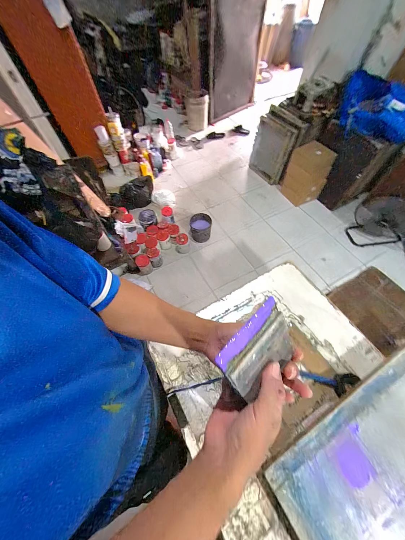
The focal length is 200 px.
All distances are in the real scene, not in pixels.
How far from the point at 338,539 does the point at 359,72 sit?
2732 millimetres

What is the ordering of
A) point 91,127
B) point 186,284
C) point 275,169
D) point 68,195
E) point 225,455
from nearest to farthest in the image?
point 225,455
point 68,195
point 186,284
point 91,127
point 275,169

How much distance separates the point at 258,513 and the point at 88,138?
273.2cm

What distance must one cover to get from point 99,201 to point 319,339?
165.0cm

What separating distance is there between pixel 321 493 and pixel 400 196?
84.11 inches

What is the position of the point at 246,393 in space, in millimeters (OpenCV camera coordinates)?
(55, 155, 252)

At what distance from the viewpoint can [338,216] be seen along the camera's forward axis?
6.498ft

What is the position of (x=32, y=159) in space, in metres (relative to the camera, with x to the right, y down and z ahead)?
(-0.862, -0.560, 1.019)

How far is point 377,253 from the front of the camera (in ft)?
5.925

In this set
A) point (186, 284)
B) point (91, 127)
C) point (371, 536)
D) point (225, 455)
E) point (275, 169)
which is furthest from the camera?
point (275, 169)

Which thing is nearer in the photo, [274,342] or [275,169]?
[274,342]

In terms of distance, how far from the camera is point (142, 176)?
2.145 metres

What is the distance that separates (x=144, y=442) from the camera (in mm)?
370

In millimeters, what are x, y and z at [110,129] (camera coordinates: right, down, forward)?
(-908, -1399, 1992)

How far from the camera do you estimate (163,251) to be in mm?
1776

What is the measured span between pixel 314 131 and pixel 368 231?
114.4 cm

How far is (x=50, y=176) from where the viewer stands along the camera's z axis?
1.060 meters

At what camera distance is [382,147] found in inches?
68.49

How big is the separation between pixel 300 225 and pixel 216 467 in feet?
6.858

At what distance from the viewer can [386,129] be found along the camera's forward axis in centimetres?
167.4

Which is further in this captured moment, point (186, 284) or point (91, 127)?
point (91, 127)

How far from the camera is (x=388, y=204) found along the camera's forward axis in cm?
170.2

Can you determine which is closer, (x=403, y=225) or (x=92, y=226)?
(x=92, y=226)
